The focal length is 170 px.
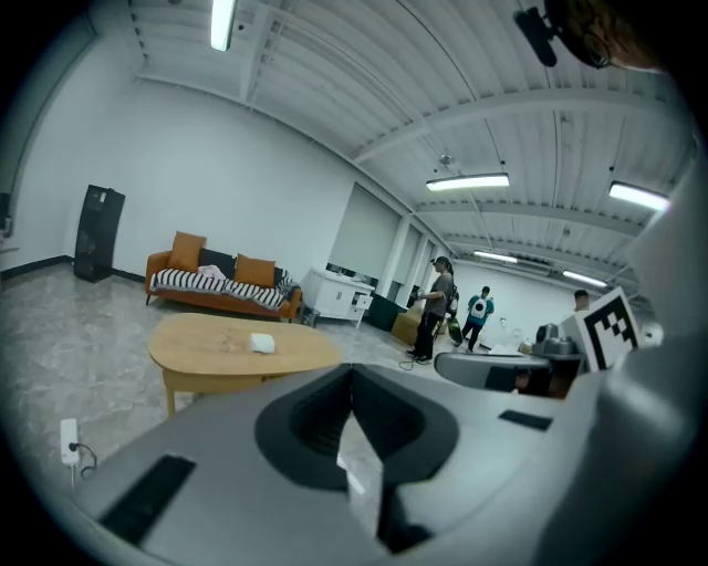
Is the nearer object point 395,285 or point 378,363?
point 378,363

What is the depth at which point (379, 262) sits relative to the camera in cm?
383.0

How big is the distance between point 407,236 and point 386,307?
7.013ft

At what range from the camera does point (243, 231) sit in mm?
1979

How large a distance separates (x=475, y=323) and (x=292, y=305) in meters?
3.644

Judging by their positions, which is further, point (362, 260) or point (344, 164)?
point (362, 260)

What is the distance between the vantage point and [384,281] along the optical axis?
12.759 feet

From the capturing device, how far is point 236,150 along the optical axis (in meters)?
1.597

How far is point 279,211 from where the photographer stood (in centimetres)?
219.3

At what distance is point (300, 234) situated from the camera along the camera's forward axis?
2.465 m

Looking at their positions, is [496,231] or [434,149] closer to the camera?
[434,149]

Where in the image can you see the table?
(200,350)

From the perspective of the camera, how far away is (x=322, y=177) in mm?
2417

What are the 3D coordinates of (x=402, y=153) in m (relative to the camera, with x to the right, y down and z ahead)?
(0.755, -1.998, 2.138)

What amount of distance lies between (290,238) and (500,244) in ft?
15.937

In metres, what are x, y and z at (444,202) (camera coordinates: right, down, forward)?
(1.942, -1.703, 3.107)

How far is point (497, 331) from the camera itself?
4106mm

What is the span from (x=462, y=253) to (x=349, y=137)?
5.090 metres
